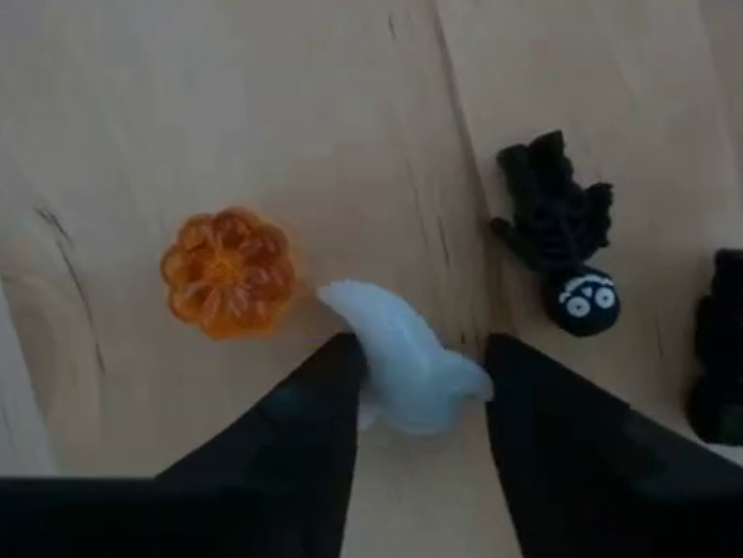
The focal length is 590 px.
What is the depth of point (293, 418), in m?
0.07
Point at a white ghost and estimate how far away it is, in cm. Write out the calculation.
Pixel: (422, 377)
Edge pixels: (388, 291), (437, 432)
Size in the image = √((437 - 388)² + (432 - 291)²) = 149 px
Physical size ≈ 2.6 cm
Distance from the camera = focal length · physical size / size in the image = 590 · 2.6 / 149 = 10.3 cm
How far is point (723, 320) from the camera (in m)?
0.10
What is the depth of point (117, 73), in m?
0.10
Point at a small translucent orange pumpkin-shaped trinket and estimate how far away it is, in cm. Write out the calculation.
Pixel: (227, 269)
Edge pixels: (167, 287), (292, 261)
Size in the image = √((292 - 167)² + (287 - 261)²) = 128 px
Physical size ≈ 2.2 cm
Distance from the camera = focal length · physical size / size in the image = 590 · 2.2 / 128 = 10.1 cm
